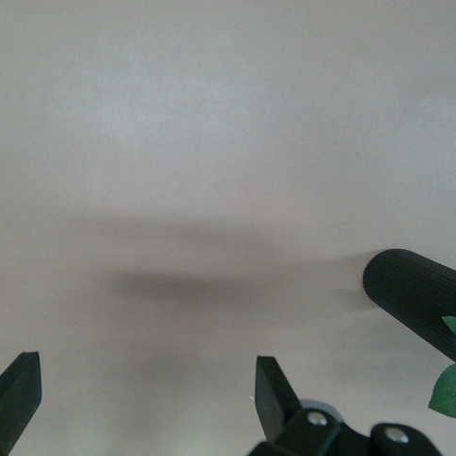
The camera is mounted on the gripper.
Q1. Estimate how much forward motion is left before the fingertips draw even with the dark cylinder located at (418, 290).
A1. 266 millimetres.

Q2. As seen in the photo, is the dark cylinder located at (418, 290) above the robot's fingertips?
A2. Yes.

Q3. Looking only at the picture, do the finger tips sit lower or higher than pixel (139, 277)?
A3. Lower.

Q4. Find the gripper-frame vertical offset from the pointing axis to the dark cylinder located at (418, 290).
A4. 44 millimetres down.

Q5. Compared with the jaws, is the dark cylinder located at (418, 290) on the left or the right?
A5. Right.

